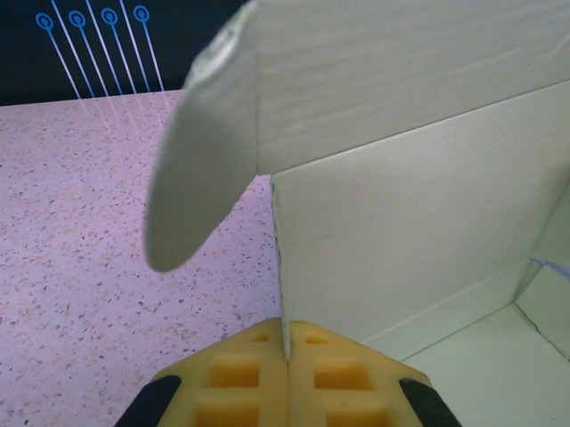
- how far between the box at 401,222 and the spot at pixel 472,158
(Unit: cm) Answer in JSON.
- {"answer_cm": 2.8}
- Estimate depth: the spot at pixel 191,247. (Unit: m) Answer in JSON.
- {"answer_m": 0.068}
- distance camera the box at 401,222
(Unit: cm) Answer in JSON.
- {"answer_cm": 10.1}
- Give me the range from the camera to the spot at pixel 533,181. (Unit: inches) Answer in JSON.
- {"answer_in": 5.1}
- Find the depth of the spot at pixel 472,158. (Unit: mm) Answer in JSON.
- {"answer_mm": 101}
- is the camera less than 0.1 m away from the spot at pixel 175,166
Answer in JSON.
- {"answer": true}
